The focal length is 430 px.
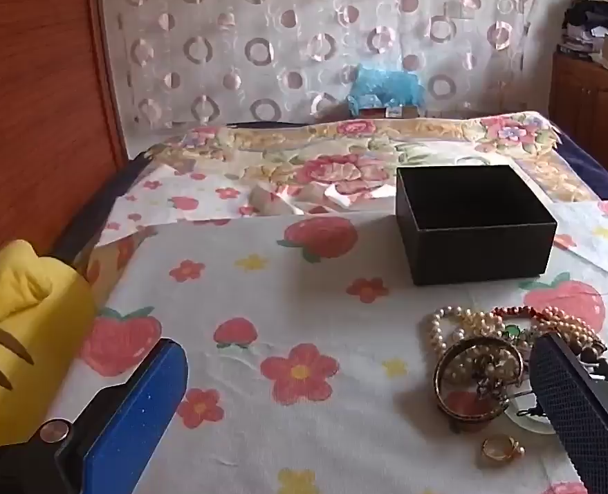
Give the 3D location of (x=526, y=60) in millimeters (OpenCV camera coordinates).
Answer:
(1187, -1009, 1913)

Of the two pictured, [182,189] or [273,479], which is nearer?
[273,479]

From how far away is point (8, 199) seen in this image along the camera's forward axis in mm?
756

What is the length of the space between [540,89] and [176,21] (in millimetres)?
2021

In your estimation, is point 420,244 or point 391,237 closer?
point 420,244

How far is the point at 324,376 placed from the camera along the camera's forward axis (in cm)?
28.9

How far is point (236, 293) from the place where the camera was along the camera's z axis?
1.226ft

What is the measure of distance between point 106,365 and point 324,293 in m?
0.20

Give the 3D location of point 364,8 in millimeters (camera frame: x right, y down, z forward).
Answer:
(276, -1184, 1866)

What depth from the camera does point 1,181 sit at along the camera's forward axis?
730 mm

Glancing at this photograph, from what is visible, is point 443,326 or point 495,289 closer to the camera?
point 443,326

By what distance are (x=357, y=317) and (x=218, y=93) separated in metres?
2.03

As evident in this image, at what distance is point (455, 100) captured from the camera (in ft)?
6.67

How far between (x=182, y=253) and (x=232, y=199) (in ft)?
2.23

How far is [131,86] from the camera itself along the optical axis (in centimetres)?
207.2

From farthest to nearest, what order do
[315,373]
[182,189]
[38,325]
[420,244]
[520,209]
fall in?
[182,189]
[38,325]
[520,209]
[420,244]
[315,373]

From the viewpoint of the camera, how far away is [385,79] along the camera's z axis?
202.5cm

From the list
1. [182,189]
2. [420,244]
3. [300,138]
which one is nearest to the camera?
[420,244]

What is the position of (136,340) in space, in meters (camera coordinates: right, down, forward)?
(-0.141, 0.078, 0.332)

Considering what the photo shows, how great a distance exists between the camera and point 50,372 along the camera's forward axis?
486 millimetres

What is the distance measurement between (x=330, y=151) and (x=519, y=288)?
107.9cm

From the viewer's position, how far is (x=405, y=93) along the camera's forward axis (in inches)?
78.64

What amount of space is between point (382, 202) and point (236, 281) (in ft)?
2.10
